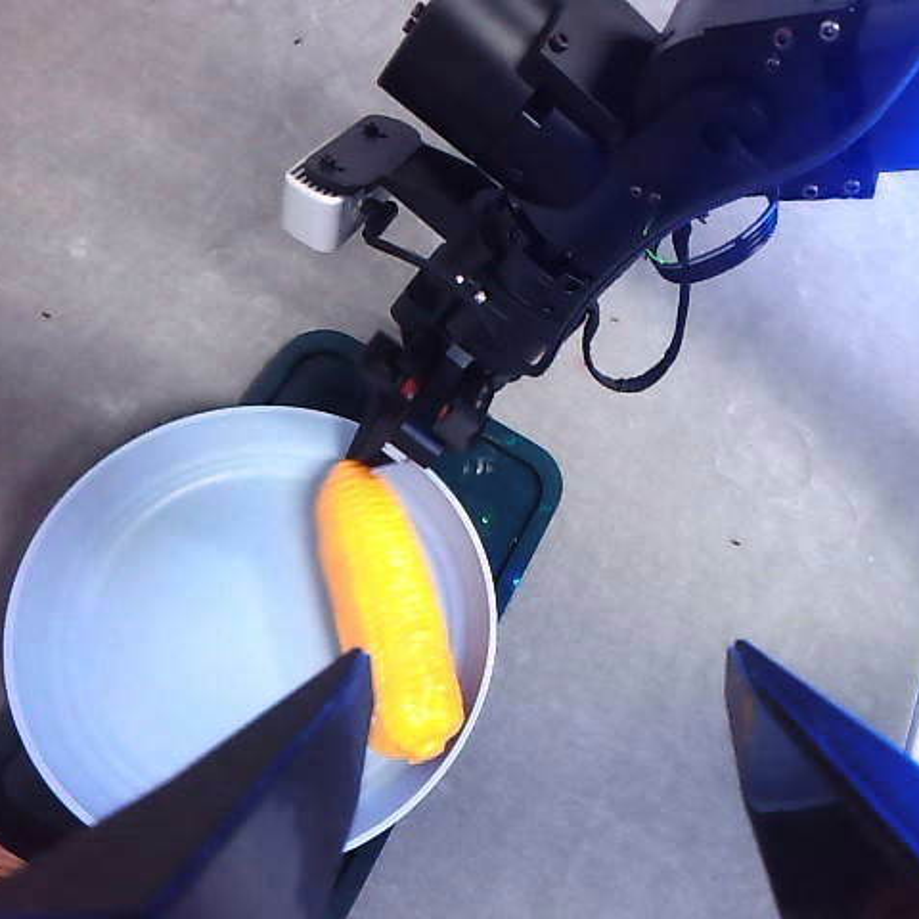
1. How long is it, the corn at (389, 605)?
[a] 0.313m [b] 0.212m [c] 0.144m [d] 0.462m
c
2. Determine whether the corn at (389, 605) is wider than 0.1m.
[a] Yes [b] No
b
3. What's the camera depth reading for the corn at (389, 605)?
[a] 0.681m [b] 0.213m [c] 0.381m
c
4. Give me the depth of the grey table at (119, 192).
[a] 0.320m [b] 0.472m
b
